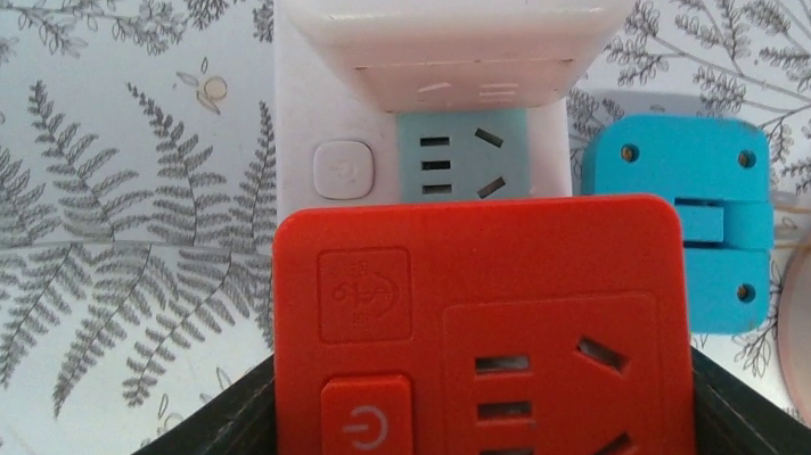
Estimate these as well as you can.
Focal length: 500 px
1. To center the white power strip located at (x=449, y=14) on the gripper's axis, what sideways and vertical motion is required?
Needs 0.6 centimetres left and 6.3 centimetres up to point at the white power strip located at (x=449, y=14).
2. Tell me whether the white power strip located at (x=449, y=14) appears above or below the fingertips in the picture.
The white power strip located at (x=449, y=14) appears above the fingertips in the picture.
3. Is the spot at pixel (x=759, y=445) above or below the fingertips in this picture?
In the picture, the spot at pixel (x=759, y=445) is below the fingertips.
